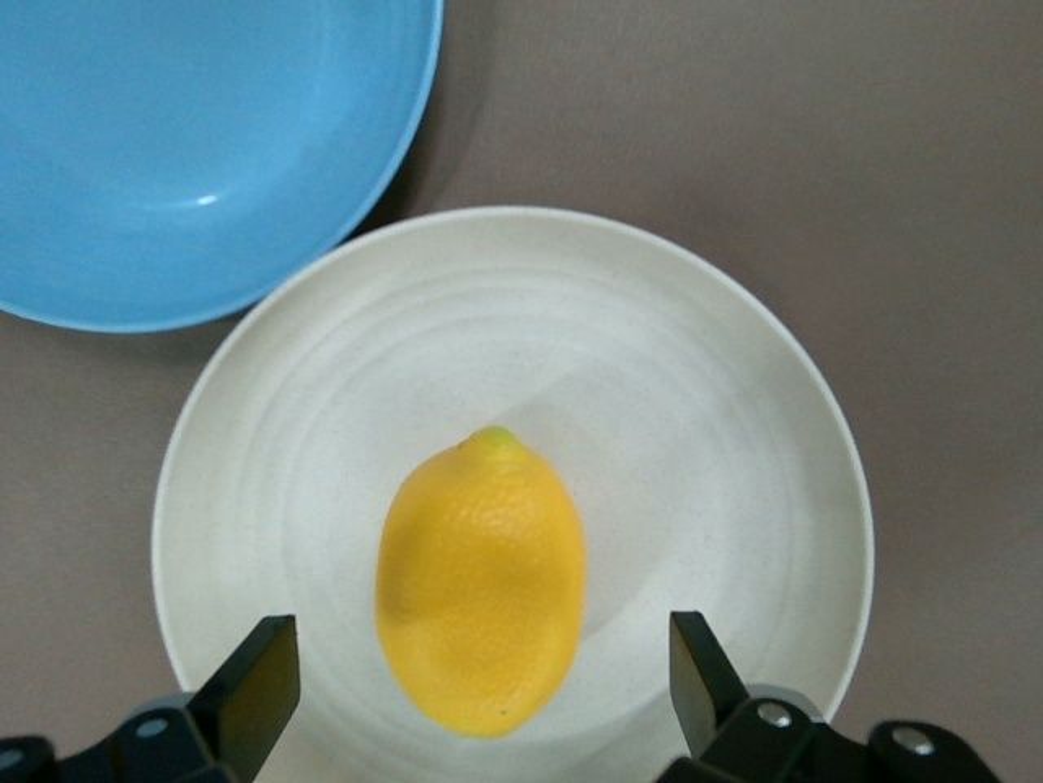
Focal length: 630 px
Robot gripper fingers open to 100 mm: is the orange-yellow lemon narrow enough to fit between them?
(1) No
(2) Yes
2
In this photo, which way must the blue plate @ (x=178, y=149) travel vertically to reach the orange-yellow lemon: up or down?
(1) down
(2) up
1
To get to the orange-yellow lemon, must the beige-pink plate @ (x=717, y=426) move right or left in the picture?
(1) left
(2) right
1
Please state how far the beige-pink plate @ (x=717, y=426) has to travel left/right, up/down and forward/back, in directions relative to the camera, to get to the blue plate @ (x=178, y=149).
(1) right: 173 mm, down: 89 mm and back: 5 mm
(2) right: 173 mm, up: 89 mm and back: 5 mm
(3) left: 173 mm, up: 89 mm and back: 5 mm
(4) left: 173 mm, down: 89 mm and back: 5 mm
3
